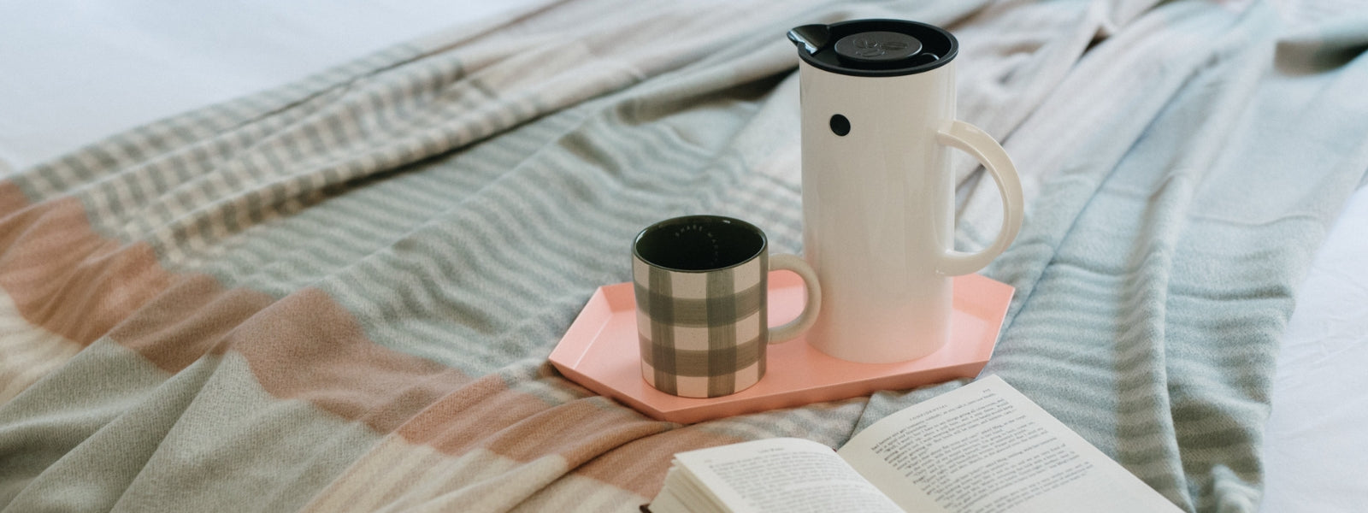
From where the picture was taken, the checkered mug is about 92.3 centimeters away.
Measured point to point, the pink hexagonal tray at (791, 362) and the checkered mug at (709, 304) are 12.0 centimeters apart.
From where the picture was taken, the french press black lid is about 91.9 centimeters away.
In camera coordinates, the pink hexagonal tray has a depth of 101.8 centimeters.
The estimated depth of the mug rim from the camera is 98.8 centimeters.
